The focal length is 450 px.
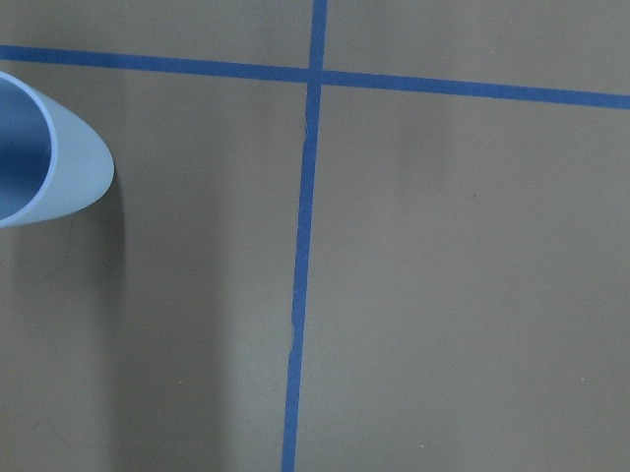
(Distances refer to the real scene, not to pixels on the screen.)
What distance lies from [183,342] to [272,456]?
0.11m

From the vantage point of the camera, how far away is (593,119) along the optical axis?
0.34 m

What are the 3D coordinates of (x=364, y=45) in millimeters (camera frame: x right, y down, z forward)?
(36, -136, 326)

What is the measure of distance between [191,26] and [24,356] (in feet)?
0.89

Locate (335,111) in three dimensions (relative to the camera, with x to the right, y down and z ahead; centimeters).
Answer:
(1.4, -8.9, 33.0)

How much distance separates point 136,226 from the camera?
33.1 centimetres

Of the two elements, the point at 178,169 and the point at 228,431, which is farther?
the point at 228,431

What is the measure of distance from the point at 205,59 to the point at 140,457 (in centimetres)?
30.3

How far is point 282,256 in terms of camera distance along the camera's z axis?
1.111ft

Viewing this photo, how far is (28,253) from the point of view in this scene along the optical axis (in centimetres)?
33.0

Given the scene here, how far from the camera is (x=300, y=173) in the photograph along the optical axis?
0.33 metres

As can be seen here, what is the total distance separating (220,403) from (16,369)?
0.15m

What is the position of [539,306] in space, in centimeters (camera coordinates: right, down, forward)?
(17.4, 5.6, 35.2)

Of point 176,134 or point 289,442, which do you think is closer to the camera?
point 176,134

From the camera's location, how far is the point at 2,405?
1.115 ft

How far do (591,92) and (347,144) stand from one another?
18.6cm

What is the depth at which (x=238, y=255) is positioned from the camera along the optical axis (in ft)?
1.11

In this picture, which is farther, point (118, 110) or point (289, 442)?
point (289, 442)

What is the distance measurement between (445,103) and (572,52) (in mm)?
101

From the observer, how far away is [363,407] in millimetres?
353

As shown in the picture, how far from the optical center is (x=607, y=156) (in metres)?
0.34
